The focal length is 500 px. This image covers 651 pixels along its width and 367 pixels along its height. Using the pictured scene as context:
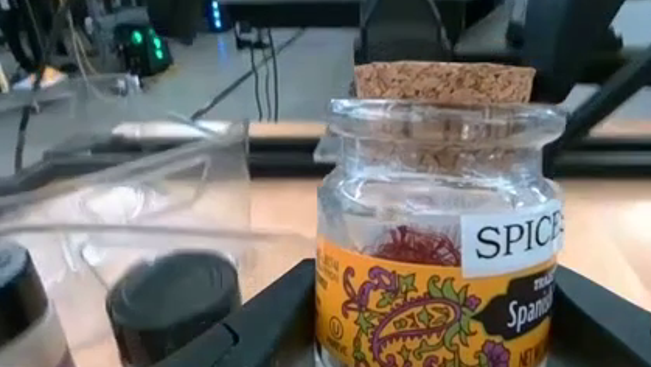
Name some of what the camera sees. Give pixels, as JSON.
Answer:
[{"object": "small glass spice jar", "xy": [437, 288]}]

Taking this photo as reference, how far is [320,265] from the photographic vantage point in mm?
85

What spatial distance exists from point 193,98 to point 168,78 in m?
0.82

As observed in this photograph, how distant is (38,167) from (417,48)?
0.41 m

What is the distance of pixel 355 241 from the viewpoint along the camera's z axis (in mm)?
76

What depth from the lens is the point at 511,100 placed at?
0.07 meters

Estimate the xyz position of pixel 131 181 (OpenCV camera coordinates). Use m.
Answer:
(-0.112, -0.001, 0.304)

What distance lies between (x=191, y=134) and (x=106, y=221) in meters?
0.31

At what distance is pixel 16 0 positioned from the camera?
3853 millimetres

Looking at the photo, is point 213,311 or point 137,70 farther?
point 137,70

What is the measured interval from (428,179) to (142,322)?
4.98 inches

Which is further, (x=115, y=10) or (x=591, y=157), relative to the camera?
(x=115, y=10)

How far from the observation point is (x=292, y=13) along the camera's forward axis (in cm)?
87.2

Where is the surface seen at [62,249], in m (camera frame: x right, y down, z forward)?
(-0.143, 0.036, 0.288)

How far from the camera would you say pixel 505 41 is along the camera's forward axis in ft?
2.43

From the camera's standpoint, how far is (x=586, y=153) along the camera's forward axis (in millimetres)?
479

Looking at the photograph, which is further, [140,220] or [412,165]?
[140,220]

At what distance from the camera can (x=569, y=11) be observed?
7.7cm
